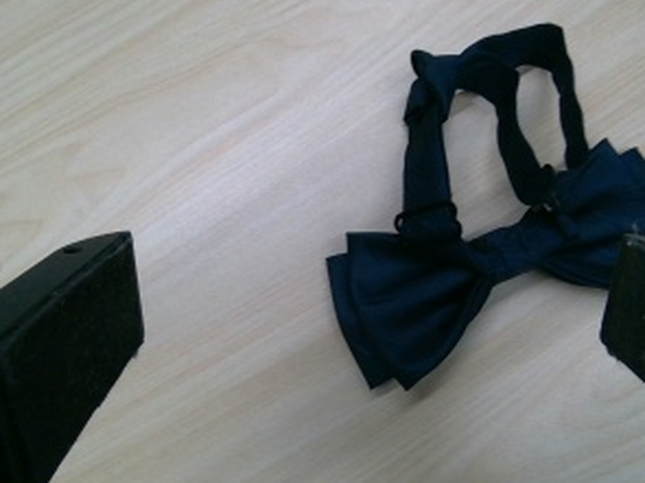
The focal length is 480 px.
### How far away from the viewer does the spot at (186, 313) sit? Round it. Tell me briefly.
I'd say 7 inches.

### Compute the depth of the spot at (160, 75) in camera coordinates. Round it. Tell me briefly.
8 inches, roughly.

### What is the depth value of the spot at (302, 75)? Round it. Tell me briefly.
Roughly 8 inches from the viewpoint.

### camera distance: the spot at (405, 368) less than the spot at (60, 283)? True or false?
false

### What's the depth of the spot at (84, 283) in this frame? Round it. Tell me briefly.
Roughly 3 inches.

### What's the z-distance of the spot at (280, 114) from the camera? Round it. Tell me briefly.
The spot at (280, 114) sits about 8 inches away.

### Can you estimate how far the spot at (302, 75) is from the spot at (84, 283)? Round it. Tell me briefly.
About 6 inches apart.

